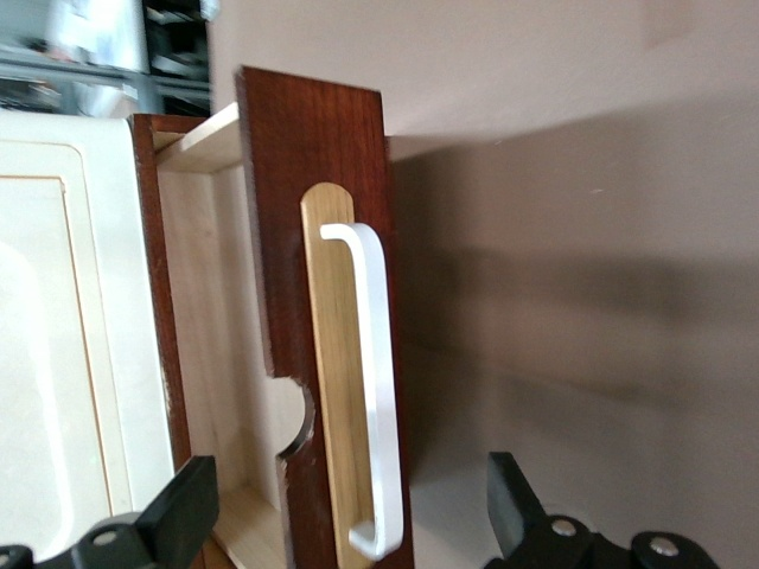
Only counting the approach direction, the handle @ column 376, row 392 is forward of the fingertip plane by 5.1 cm.
